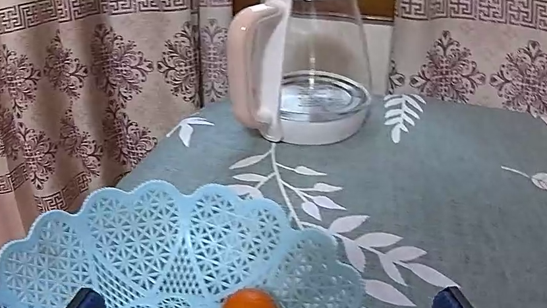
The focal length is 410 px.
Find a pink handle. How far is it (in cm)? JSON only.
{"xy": [242, 39], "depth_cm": 38.0}
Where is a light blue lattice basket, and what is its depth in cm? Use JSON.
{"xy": [161, 254], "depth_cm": 28.0}
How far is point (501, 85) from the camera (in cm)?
58.3
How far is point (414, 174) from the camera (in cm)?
40.2
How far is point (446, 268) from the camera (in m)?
0.290
